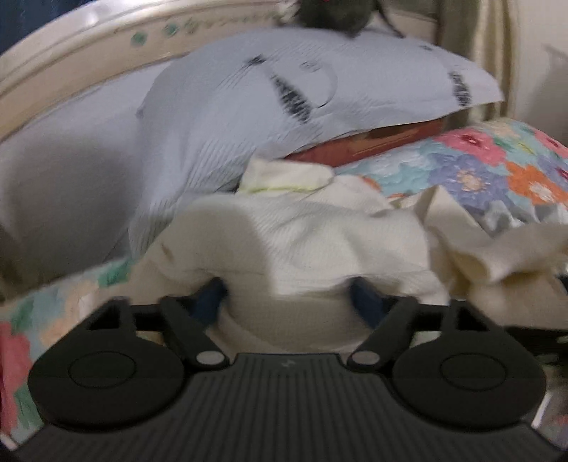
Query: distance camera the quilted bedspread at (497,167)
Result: 0.340 meters
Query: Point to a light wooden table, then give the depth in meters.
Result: I don't see a light wooden table.
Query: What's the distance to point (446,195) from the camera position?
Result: 0.254 meters
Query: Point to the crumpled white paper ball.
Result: I can't find the crumpled white paper ball in this picture.
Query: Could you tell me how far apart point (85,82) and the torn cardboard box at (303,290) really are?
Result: I can't spot any torn cardboard box.
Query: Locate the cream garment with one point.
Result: (302,231)
